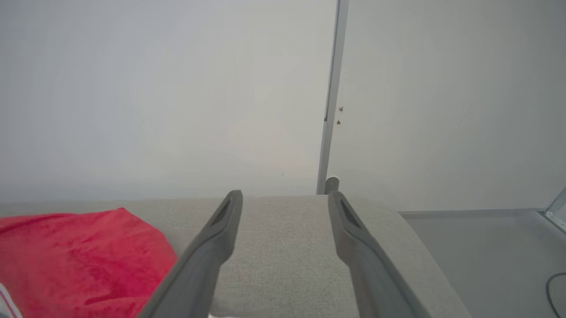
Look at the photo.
Of the two, point (381, 143) and point (434, 11), the one nearest the camera is point (434, 11).
Of the two, point (112, 61) and point (407, 130), the one nearest the camera is point (112, 61).
Of the two, point (281, 202) and point (315, 183), the one nearest the camera is point (281, 202).
Along the camera's viewing axis, point (104, 37) is 15.8 in out.
